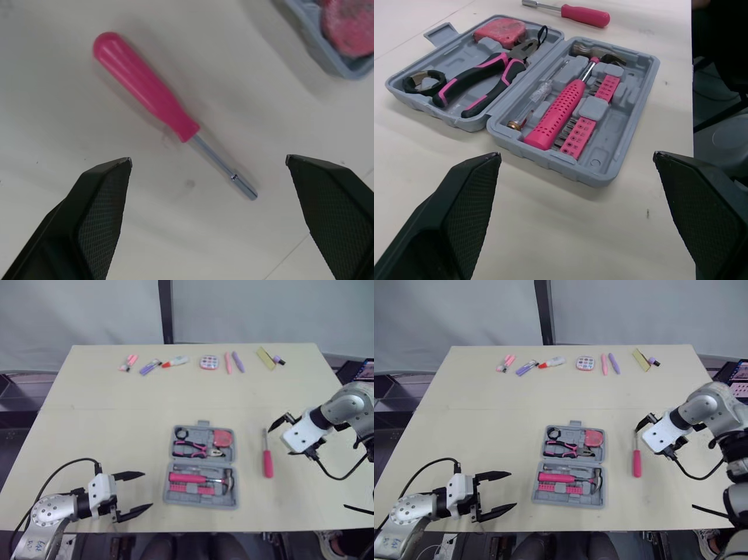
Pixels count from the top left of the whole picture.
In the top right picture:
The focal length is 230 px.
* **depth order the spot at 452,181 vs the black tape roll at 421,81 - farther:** the black tape roll at 421,81
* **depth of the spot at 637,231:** 6.4 inches
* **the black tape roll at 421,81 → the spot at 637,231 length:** 10.1 inches
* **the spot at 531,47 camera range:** 11.3 inches
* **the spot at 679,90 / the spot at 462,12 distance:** 14.8 inches
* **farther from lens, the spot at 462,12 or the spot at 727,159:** the spot at 462,12
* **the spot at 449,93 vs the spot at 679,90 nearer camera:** the spot at 449,93
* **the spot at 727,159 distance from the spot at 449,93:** 13.9 inches
